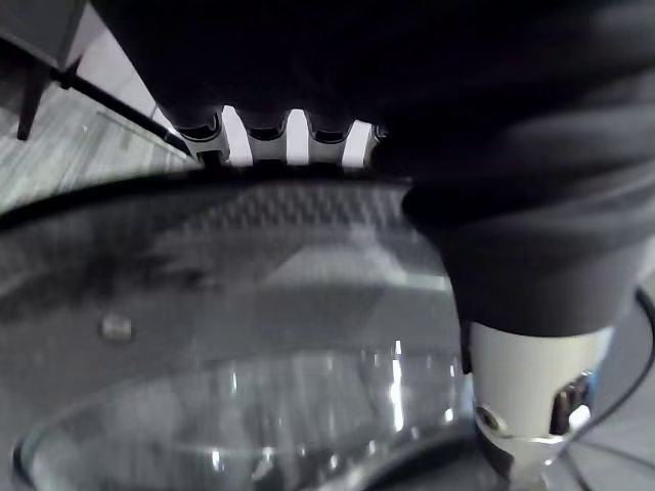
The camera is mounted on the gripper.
How distant is pixel 606,148 from pixel 95,372 (inches)? around 5.7 inches
Checking: how far is pixel 95,372 from my camera right now (inches)? around 4.2 inches
Distance of pixel 73,382 from the lens (inches)? around 4.2 inches
In this image, is pixel 100,268 over 6 inches away from the camera? Write 1 for yes and 0 for no. 0
Which is the far one, pixel 624,332 or pixel 9,32? pixel 9,32
Let me know the depth of pixel 606,148. Give it in inches. around 1.6 inches
Work out how far pixel 524,252 is from the camera's viewpoint. Give it in inches. around 2.0 inches
Not the pixel distance, the real one: how far is pixel 9,32 from pixel 73,382 (inches)? around 33.1 inches
